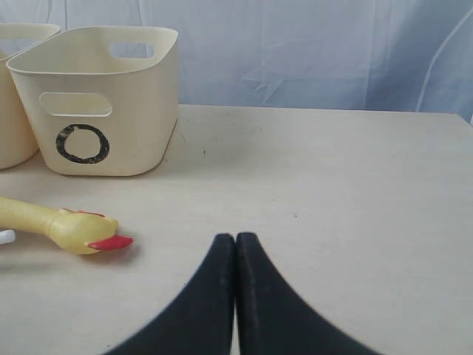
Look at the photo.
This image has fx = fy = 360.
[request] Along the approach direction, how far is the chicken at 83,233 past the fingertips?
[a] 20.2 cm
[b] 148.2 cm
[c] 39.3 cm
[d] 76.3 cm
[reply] [a]
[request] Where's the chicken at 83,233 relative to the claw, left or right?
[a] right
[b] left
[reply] [b]
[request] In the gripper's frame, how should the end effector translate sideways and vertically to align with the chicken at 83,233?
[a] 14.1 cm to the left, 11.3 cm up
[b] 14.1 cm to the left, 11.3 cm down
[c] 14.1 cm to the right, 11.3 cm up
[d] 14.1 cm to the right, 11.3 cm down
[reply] [b]
